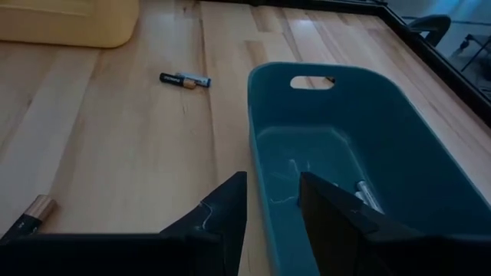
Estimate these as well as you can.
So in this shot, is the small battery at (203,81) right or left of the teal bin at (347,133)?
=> left
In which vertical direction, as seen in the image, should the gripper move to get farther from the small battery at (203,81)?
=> down
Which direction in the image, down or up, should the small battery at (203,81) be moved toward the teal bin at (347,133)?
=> down
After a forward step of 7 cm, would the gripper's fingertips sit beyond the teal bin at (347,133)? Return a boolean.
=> false
